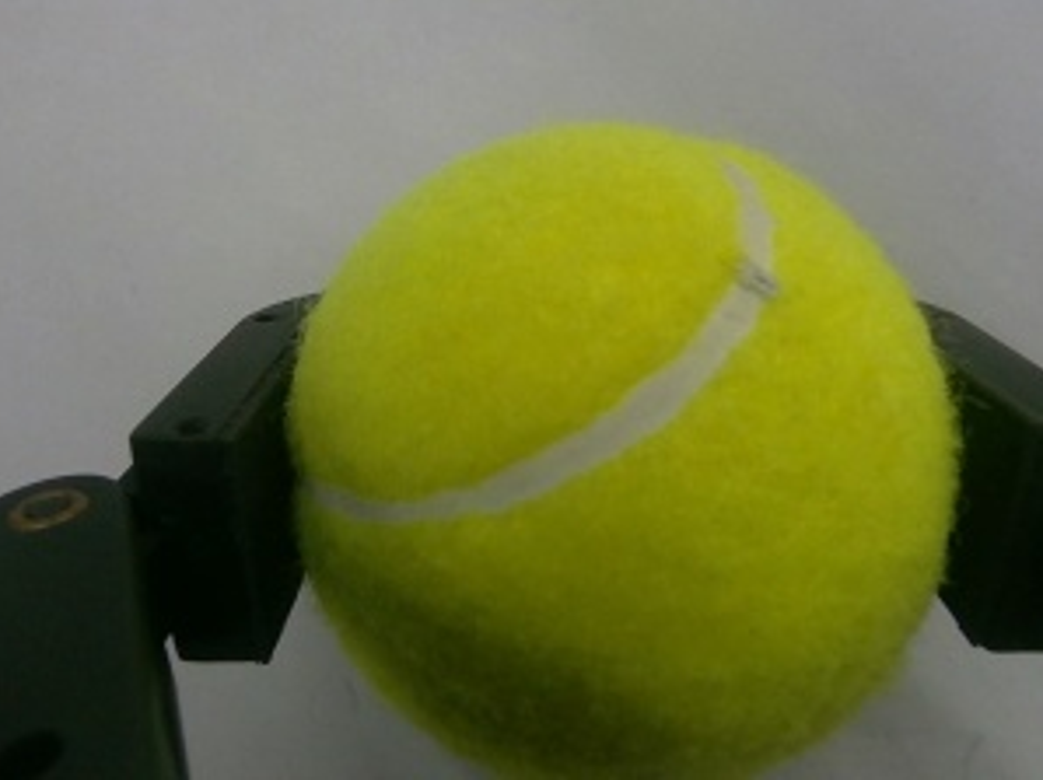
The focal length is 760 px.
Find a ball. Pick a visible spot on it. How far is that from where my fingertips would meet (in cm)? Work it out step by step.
Where the fingertips would meet: pixel (598, 404), depth ≈ 11.2 cm
Ball: pixel (617, 410), depth ≈ 6.3 cm
Forward = object depth - fingertip depth = 6.3 - 11.2 = -4.9 cm
Right of the fingertips ≈ -0.2 cm
Down from the fingertips ≈ -0.2 cm
Distance = √(forward² + right² + down²) = √((-4.9)² + (-0.2)² + (-0.2)²) = 4.9 cm
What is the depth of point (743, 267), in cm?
6.7
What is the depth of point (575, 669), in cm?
6.1
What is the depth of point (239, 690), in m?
0.118
